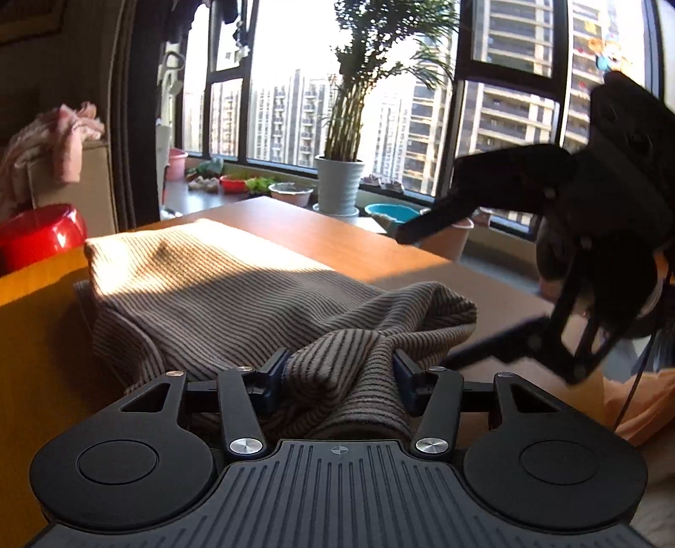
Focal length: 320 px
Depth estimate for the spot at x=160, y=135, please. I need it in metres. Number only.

1.416

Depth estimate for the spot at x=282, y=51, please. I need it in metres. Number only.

2.239

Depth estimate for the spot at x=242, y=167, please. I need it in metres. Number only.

2.812

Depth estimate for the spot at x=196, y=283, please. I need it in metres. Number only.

0.214

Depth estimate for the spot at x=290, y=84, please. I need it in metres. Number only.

2.349

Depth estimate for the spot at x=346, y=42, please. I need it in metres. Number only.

1.693

